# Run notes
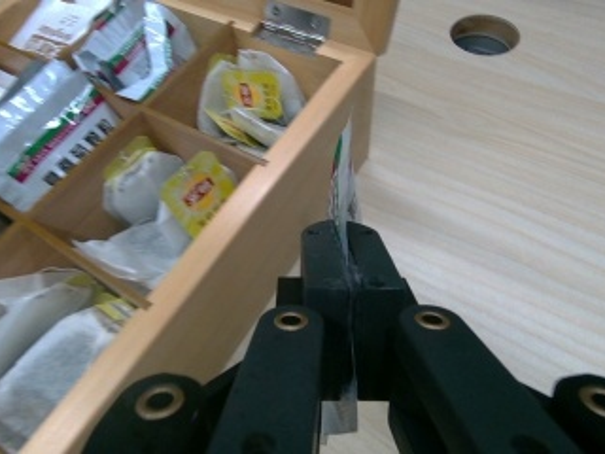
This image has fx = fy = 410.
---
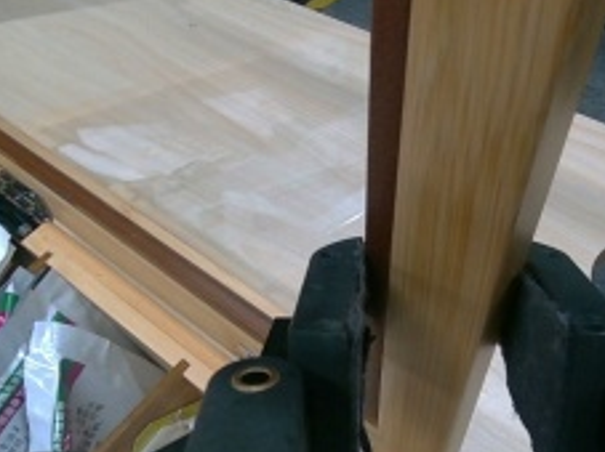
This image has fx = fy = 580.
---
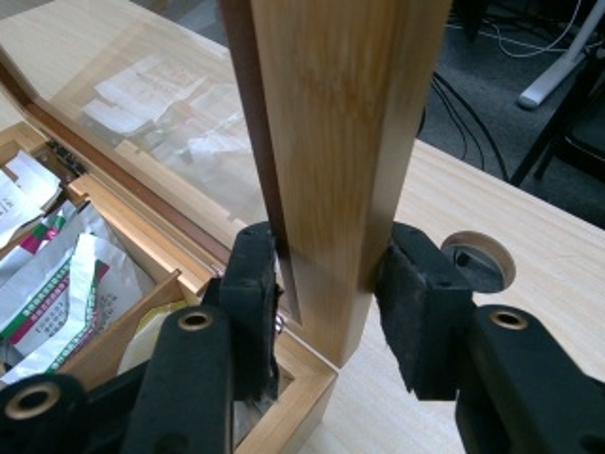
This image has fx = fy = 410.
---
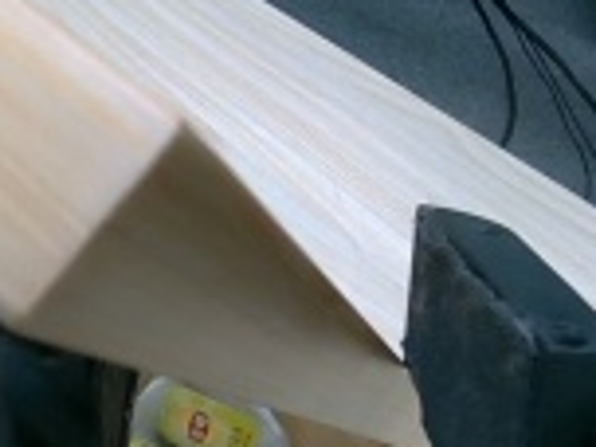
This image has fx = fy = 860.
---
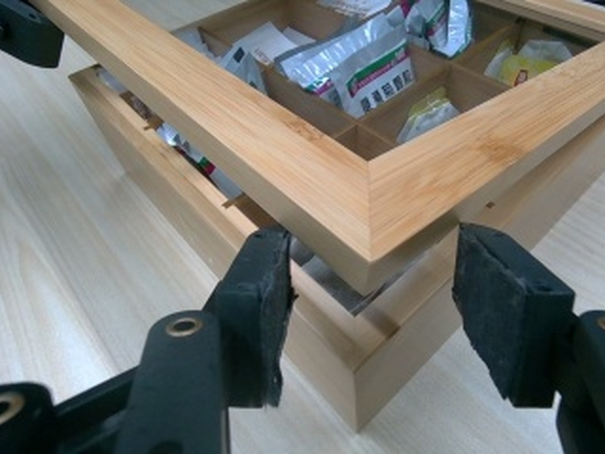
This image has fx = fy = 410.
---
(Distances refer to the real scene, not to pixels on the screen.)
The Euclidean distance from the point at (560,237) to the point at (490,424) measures 0.116 m.
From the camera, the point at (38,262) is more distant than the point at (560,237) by 0.033 m.
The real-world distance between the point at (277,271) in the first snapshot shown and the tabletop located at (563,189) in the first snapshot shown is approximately 0.170 m.
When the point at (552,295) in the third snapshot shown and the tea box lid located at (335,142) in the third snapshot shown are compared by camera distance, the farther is the point at (552,295) in the third snapshot shown.
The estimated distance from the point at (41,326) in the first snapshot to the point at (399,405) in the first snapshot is 0.144 m.
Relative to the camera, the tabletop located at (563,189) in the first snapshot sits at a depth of 0.234 m.
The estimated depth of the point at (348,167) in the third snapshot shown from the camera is 0.061 m.
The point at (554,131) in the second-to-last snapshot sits 1.551 m from the camera.
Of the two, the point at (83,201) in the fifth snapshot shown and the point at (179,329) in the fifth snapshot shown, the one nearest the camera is the point at (179,329) in the fifth snapshot shown.
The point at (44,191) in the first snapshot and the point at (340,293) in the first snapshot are 0.160 m apart.
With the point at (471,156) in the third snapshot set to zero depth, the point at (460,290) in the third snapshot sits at -1.220 m.
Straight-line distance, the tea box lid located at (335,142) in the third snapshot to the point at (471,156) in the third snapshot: 1.354 m.
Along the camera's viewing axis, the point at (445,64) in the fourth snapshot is 1.627 m out.
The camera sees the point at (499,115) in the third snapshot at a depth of 1.413 m.
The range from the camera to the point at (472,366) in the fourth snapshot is 0.084 m.
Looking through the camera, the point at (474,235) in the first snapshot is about 0.224 m away.
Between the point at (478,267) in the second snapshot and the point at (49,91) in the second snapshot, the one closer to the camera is the point at (478,267) in the second snapshot.
